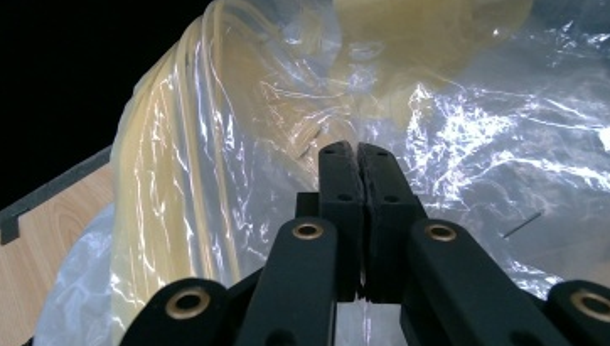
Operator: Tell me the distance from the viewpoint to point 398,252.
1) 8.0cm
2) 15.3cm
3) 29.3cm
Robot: 1
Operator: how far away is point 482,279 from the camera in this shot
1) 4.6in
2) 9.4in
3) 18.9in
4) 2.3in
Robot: 4
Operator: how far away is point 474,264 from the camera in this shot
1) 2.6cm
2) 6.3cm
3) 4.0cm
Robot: 2
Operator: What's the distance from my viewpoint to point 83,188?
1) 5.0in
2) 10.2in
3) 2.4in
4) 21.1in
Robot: 4
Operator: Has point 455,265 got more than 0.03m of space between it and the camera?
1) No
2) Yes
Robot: 2
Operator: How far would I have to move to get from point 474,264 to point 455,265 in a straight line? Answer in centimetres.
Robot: 0.3cm
